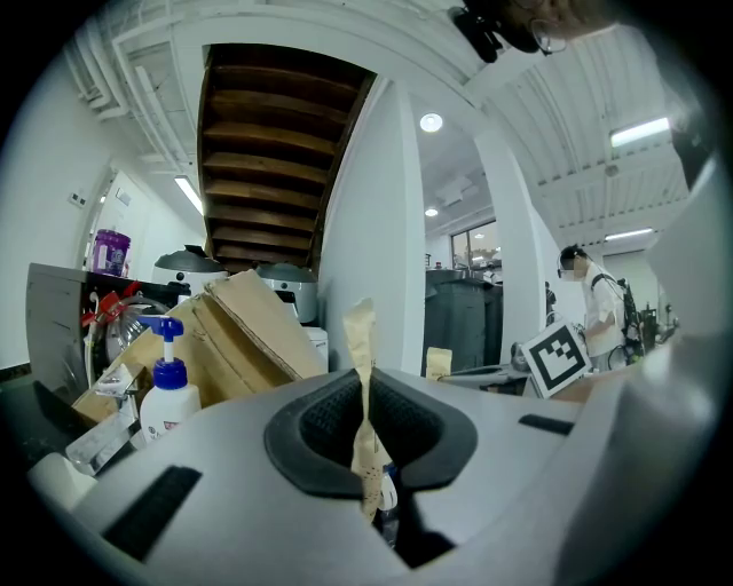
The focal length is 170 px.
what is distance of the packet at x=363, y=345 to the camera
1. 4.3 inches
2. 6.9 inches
1.

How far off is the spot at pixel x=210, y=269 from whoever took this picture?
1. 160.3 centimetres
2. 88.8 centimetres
2.

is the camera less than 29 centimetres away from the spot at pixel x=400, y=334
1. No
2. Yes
1.

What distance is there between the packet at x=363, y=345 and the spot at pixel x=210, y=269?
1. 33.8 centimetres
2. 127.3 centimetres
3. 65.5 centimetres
2.

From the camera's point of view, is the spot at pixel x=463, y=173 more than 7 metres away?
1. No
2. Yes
1.

